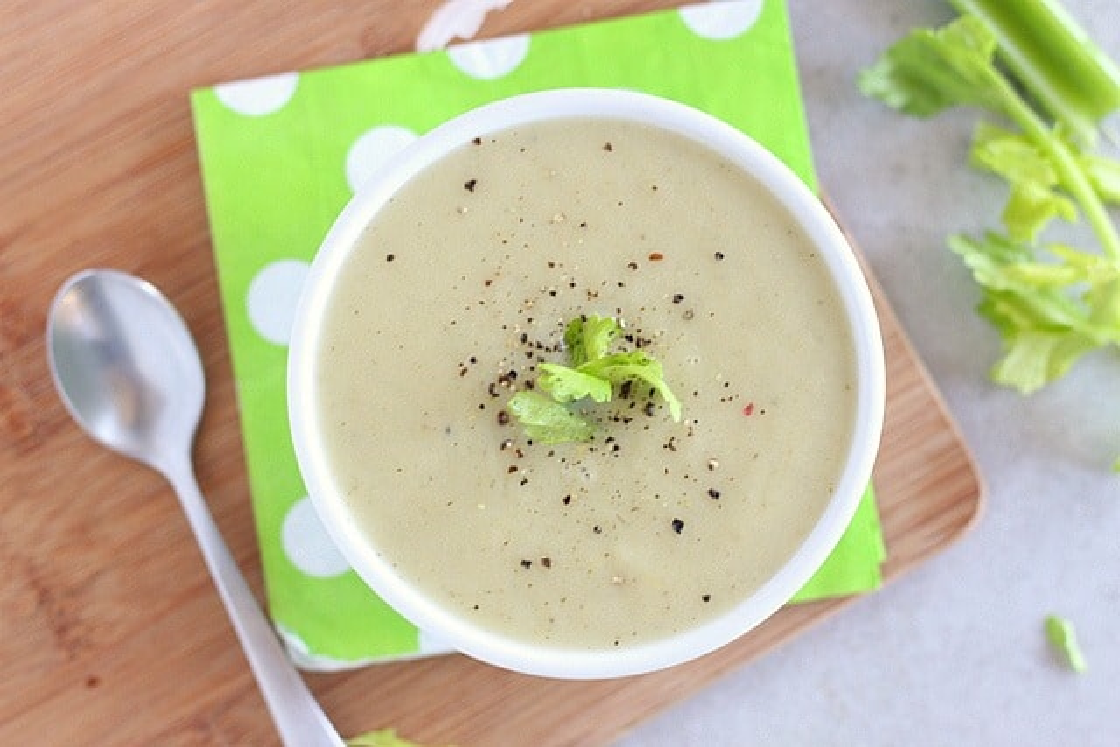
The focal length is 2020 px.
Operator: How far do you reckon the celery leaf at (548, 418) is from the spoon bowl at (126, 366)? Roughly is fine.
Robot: 13 cm or so.
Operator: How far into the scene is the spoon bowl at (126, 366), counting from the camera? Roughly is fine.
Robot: It's about 52 cm away.
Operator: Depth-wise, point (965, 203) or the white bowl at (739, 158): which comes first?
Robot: Pretty sure it's the white bowl at (739, 158).
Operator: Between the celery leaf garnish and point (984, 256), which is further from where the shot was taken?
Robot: It's point (984, 256).
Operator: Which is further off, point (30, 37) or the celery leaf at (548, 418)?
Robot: My answer is point (30, 37).
